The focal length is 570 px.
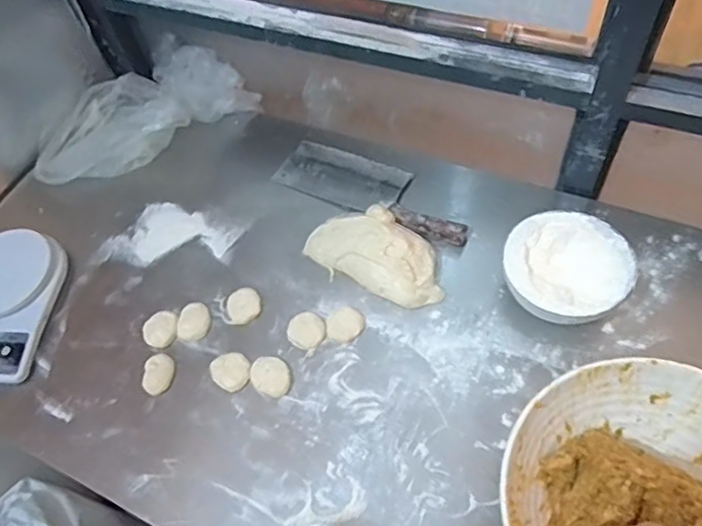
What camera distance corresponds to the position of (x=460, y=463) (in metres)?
0.599

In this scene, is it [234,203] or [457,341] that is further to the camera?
[234,203]

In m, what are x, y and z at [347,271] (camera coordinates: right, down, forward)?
(-0.004, 0.011, 0.728)

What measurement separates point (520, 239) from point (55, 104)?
0.790 m

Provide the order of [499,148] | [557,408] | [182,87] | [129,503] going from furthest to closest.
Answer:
[182,87]
[499,148]
[129,503]
[557,408]

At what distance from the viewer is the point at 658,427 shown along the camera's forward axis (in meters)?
0.556

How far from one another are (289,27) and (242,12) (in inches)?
3.29

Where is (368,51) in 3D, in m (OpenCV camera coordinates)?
(0.023, -0.275, 0.741)

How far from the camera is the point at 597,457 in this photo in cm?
51.6

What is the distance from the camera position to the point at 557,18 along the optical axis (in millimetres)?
646

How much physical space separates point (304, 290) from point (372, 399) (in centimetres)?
17.1

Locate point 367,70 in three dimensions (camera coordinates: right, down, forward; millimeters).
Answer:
(25, -285, 845)

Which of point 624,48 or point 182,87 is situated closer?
point 624,48

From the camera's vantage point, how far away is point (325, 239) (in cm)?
74.8

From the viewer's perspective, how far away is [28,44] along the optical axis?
88.7cm

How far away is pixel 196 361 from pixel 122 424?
0.358 ft

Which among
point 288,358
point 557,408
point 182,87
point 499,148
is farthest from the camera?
point 182,87

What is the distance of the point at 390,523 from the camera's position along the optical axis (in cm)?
57.6

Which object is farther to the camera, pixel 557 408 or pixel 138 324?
pixel 138 324

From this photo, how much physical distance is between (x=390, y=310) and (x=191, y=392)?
0.260 meters

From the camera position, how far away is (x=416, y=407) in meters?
0.635

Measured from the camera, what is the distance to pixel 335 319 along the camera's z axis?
2.315ft

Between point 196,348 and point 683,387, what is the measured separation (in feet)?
1.744
